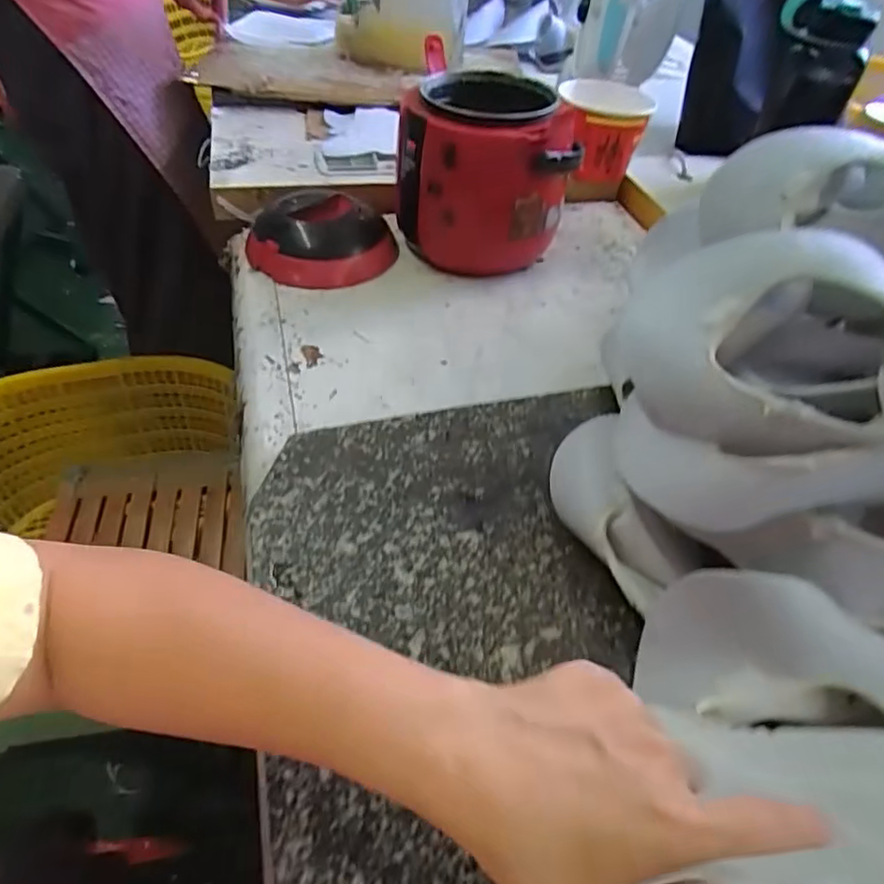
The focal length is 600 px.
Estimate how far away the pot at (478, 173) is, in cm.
66.9
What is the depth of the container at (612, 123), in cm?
80.7
